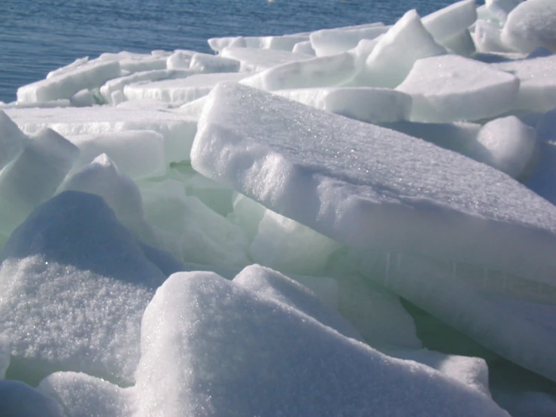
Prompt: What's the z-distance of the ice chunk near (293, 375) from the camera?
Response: 1565 mm.

